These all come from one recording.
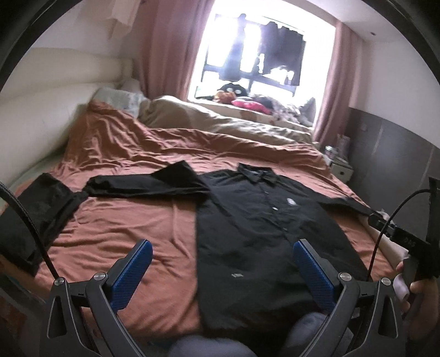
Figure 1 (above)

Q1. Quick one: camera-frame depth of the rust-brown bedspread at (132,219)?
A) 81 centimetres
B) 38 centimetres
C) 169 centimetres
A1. B

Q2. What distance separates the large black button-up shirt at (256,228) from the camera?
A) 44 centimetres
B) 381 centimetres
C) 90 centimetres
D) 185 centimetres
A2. A

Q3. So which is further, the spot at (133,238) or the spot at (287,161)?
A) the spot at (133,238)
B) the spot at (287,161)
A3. B

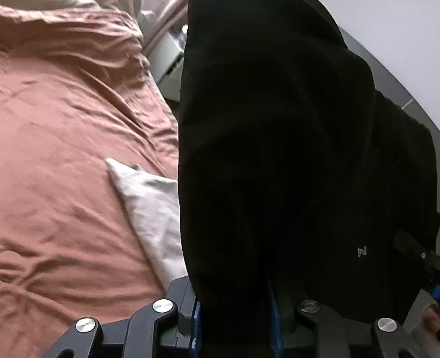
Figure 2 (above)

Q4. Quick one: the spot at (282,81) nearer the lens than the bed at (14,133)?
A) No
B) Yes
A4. B

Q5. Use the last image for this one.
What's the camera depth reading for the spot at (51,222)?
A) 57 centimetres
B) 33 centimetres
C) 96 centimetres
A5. B

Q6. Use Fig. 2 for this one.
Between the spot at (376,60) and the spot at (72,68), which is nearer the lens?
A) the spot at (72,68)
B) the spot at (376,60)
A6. A

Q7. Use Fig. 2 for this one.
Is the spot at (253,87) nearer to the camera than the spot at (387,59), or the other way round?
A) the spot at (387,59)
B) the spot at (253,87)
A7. B

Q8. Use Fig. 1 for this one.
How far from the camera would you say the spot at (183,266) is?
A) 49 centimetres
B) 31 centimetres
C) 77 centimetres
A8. B

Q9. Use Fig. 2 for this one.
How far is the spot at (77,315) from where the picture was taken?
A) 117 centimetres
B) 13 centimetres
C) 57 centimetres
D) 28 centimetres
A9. D

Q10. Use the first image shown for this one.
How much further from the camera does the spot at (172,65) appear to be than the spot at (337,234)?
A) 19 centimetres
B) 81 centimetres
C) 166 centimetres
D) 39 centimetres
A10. B

